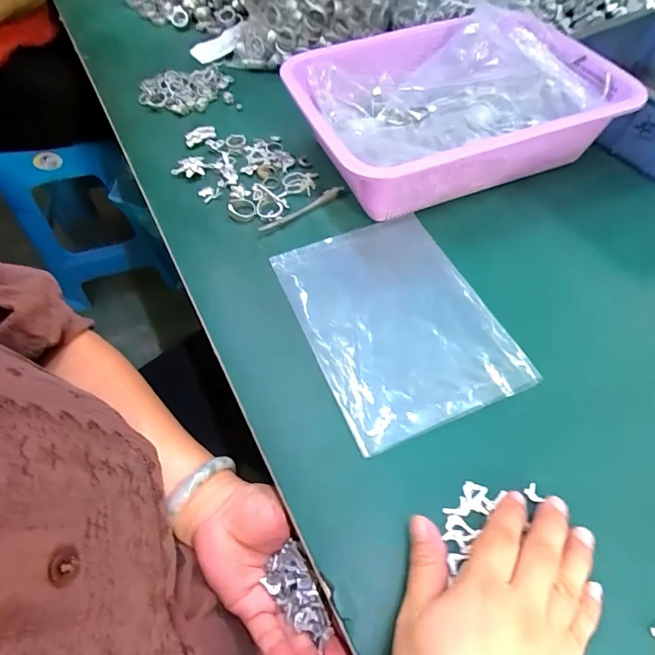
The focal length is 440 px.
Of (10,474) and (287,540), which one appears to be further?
(287,540)

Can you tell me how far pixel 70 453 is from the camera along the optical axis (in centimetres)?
20.1

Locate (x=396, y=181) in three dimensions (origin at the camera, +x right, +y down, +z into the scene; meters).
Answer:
(0.056, -0.117, 0.354)

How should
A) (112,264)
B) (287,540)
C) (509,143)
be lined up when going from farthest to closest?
(112,264)
(509,143)
(287,540)

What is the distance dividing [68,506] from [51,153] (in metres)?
0.988

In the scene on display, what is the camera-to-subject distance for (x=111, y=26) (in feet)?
2.235

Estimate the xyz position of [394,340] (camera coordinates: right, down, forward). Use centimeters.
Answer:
(5.4, 1.0, 35.3)

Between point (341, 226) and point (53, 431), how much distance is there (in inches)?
11.79

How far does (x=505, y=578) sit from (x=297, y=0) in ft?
1.950

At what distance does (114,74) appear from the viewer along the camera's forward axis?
602mm

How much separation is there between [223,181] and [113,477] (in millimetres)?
337

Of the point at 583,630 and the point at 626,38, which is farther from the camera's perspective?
the point at 626,38

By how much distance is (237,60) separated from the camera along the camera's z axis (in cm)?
60.0

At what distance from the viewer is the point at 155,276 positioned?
1.215m

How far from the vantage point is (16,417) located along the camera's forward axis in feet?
0.623

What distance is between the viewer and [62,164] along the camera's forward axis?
0.969m

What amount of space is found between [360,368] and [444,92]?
31.6cm

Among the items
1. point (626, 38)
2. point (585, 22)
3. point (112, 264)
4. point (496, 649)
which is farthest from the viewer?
point (112, 264)

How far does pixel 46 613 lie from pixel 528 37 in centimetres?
55.3

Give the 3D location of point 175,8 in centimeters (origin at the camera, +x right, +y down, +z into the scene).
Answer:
(-22.5, -47.2, 65.4)

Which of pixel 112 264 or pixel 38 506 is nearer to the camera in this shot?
pixel 38 506

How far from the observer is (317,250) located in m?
0.409

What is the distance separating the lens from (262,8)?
547mm
